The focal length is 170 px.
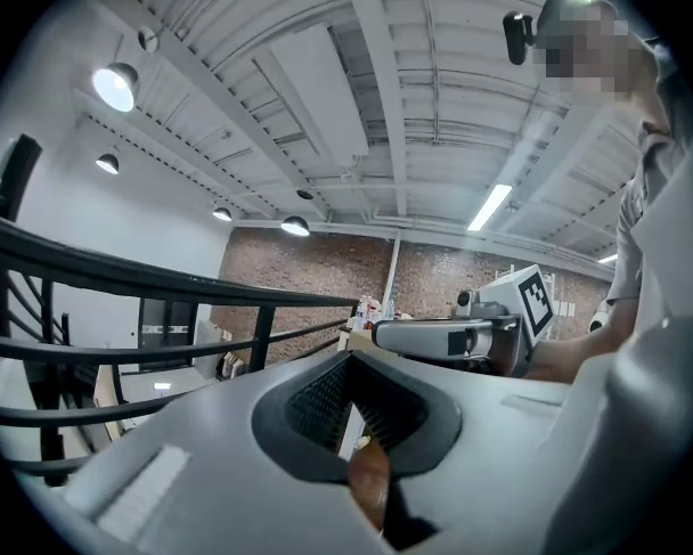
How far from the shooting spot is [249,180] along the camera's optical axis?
11.432ft

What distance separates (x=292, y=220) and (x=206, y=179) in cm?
354.6

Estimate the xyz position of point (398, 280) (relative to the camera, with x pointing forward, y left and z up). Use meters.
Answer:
(3.544, -1.094, -0.077)

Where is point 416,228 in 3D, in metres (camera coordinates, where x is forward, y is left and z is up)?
(3.571, -1.561, 1.082)

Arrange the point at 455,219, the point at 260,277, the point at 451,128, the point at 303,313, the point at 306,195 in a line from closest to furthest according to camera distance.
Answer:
the point at 451,128, the point at 306,195, the point at 455,219, the point at 303,313, the point at 260,277

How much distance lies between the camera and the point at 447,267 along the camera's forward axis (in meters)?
3.275

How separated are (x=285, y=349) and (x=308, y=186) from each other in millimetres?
3829

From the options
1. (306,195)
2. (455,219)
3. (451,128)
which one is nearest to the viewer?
(451,128)

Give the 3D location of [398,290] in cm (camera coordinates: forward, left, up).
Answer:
(351.9, -108.6, -26.8)

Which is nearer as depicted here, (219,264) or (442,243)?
(442,243)

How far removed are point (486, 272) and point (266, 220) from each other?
6.033 meters

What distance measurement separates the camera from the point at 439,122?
1355 millimetres

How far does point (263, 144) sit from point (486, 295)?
303.0 centimetres

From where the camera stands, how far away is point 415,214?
11.905 ft

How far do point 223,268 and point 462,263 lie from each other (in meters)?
7.163

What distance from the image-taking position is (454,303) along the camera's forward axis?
3126mm

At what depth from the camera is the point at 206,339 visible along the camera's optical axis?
4.690 meters

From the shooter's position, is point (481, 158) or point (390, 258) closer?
point (481, 158)

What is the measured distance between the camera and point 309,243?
441.1 cm

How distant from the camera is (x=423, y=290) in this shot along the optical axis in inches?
132.46

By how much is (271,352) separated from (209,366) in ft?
8.709

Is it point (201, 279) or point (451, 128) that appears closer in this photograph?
point (201, 279)

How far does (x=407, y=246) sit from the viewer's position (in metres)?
3.597
